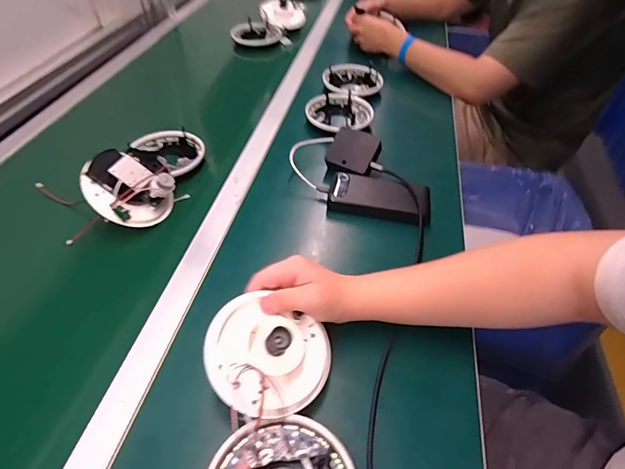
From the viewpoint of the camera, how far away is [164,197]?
1.945ft

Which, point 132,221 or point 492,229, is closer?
point 132,221

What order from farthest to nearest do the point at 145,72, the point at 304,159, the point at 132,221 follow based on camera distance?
the point at 145,72 > the point at 304,159 > the point at 132,221

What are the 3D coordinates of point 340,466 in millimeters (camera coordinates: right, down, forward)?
(26, 214, 366)

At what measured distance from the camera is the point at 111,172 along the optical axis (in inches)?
21.51

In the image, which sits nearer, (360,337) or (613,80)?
(360,337)

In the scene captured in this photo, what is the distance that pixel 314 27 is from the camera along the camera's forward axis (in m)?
1.438

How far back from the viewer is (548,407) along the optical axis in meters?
0.555

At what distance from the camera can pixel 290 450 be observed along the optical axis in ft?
1.209

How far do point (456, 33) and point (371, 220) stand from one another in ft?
4.451

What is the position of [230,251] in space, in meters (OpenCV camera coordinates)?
(-0.118, 0.025, 0.569)

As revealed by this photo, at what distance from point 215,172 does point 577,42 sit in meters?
1.418

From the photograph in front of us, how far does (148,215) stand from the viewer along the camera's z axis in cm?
57.9

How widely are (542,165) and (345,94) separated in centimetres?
61.0

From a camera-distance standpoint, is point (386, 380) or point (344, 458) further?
point (386, 380)

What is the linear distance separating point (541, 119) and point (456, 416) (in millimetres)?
864

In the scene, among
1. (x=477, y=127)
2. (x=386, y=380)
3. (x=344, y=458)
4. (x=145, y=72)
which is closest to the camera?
(x=344, y=458)

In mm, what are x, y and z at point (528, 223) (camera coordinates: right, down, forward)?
(562, -29, 1035)

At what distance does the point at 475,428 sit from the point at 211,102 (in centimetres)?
158.4

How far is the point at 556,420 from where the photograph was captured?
0.528m

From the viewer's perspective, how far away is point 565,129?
3.340 feet

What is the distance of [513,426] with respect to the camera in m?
0.499

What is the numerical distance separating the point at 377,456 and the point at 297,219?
35.2 centimetres
